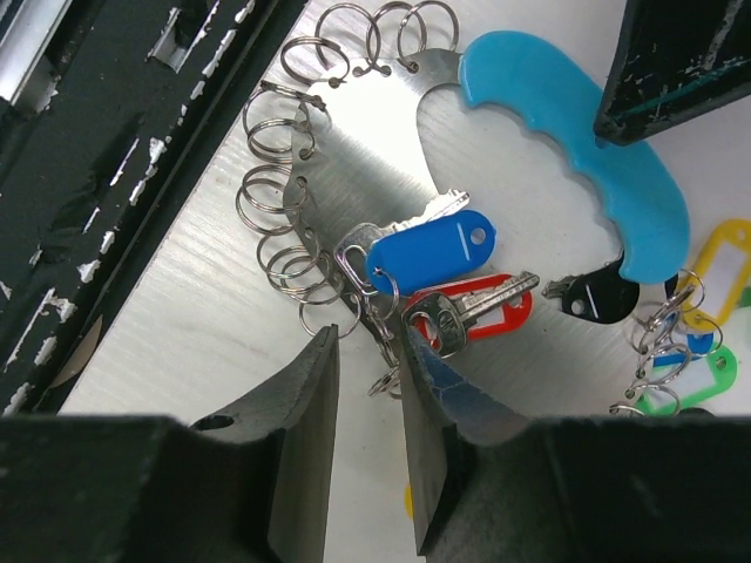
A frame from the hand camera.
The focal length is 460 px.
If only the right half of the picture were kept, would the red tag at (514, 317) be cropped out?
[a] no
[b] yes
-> a
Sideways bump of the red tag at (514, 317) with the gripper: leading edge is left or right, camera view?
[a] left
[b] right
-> b
